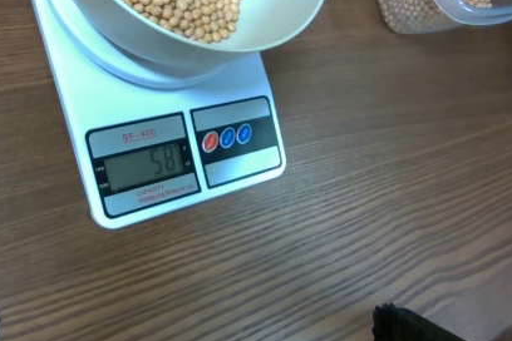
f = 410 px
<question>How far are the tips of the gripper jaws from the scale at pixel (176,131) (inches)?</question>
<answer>7.3 inches.</answer>
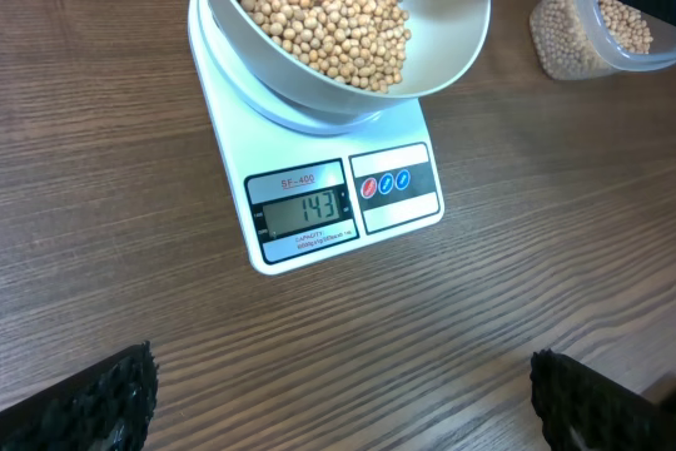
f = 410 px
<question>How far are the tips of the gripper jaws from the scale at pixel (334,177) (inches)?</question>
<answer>7.4 inches.</answer>
